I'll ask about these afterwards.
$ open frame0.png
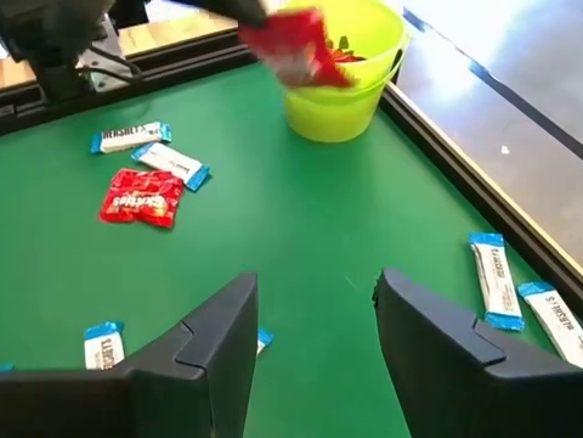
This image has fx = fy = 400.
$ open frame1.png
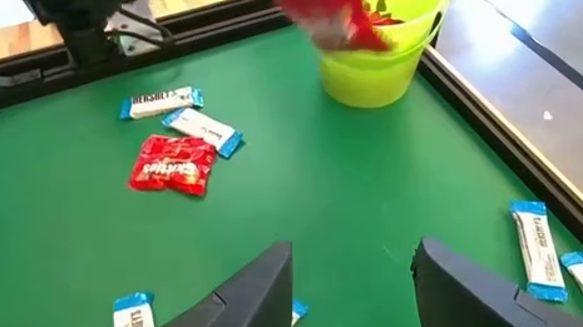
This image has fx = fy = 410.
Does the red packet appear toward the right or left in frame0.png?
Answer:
Left.
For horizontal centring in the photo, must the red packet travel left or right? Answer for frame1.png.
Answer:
Right.
